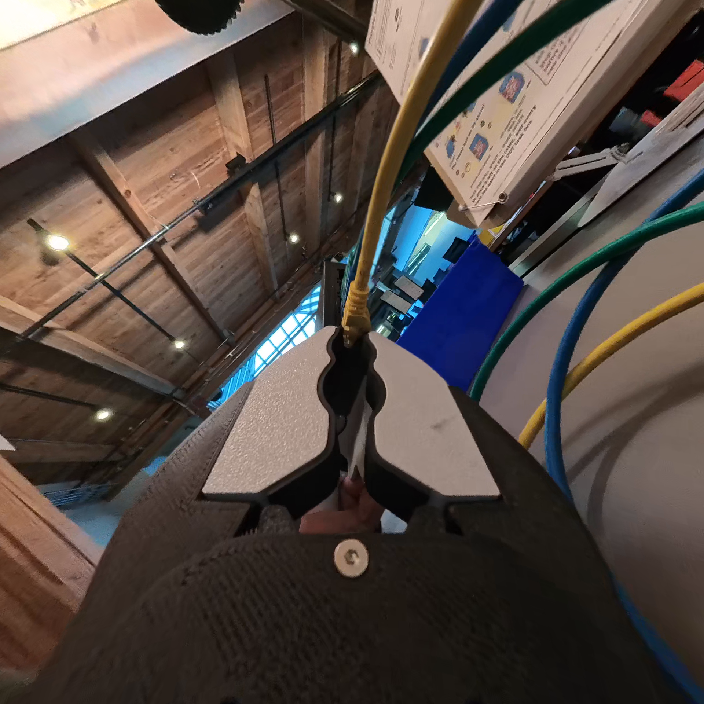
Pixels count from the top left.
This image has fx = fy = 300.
From the camera's viewpoint, the farther of the surface at (89,450) and the surface at (615,138) is the surface at (89,450).
The z-distance from the camera to the surface at (91,509) is 420 centimeters.
The z-distance from the camera to the surface at (354,58) is 382 centimeters.
From the viewpoint of this photo, the surface at (233,239) is 410 centimeters away.
The depth of the surface at (330,423) is 8 centimeters.
